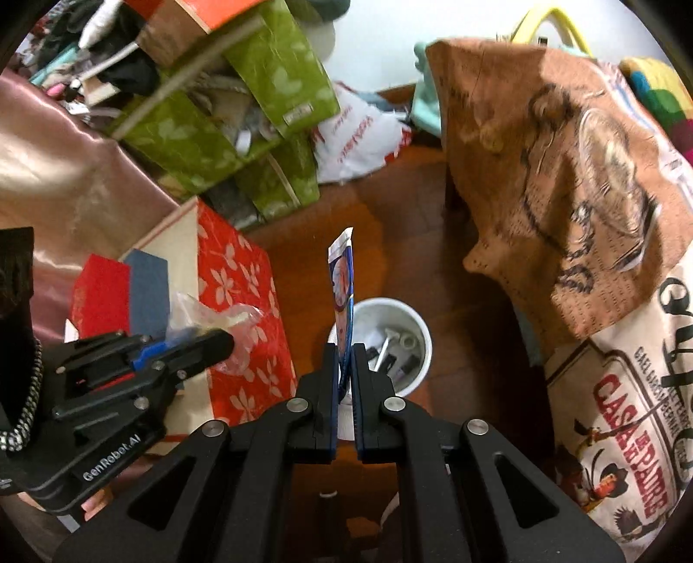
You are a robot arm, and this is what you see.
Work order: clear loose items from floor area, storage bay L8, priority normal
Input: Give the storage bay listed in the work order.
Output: L8
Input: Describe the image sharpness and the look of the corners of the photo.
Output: Fairly sharp, with dark corners
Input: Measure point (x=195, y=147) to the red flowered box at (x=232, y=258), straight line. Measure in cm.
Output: 26.0
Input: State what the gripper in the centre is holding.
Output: A slim blue and white packet
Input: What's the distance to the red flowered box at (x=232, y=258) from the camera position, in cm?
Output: 56.4
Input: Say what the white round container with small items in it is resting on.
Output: The brown floor
